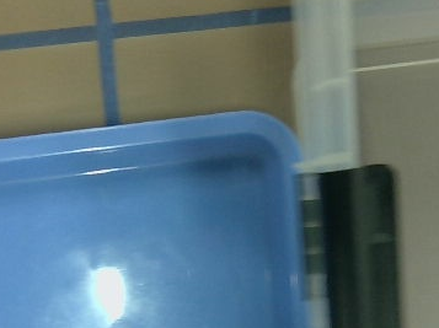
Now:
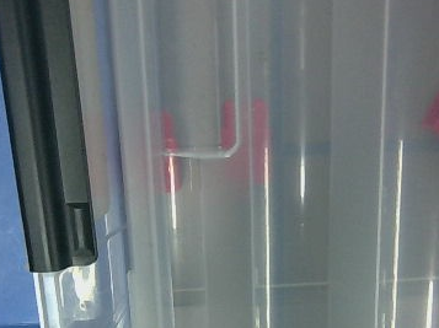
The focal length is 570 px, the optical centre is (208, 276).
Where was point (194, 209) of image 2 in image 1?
out of view
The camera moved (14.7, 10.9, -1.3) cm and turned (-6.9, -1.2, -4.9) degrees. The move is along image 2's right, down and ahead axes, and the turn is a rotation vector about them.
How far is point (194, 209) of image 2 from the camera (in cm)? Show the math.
In image 1: out of view, so can't triangulate
Depth ≈ 43.7 cm
